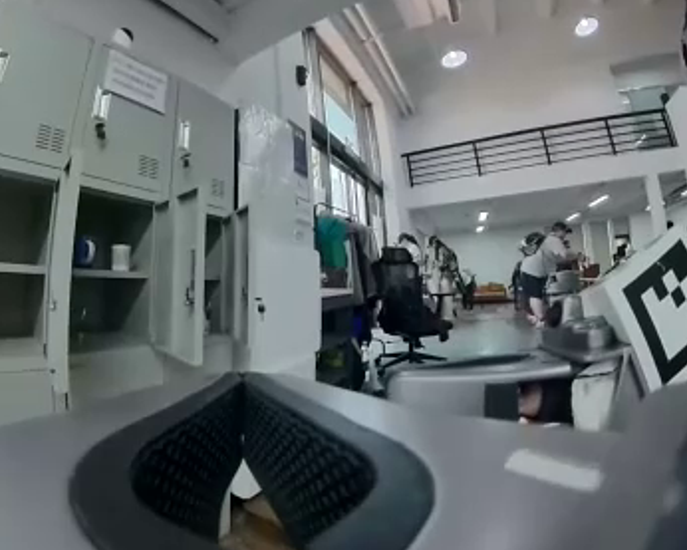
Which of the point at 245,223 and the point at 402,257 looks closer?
the point at 245,223

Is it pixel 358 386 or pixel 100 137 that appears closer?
pixel 100 137

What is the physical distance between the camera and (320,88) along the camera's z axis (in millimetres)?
3594

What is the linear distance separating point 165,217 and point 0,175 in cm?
43.2

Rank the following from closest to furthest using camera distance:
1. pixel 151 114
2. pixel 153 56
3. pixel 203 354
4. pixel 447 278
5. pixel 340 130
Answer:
pixel 151 114 < pixel 203 354 < pixel 153 56 < pixel 340 130 < pixel 447 278

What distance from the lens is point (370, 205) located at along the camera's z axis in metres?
5.450

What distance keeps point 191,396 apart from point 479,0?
6499 mm

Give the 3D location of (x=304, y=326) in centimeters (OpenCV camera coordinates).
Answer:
(-17.0, 23.8, 138.0)

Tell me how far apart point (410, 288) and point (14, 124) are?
3.111 meters

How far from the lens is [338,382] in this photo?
7.203ft

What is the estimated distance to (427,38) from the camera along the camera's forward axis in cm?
487.4

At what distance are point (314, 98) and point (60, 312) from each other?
3826 mm

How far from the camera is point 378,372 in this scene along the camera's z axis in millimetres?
2721

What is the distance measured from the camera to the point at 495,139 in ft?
19.685

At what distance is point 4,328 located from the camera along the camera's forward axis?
1.789 ft

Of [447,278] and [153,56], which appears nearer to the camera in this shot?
[153,56]

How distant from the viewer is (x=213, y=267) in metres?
1.053

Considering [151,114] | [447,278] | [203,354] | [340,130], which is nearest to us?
[151,114]

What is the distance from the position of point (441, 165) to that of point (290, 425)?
727.3cm

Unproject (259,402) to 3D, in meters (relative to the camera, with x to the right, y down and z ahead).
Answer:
(-0.027, 0.045, 0.099)

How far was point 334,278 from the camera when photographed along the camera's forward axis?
8.399 feet

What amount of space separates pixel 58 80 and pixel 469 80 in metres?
7.479

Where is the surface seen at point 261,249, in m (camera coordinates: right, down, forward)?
(-0.307, -0.095, 1.101)
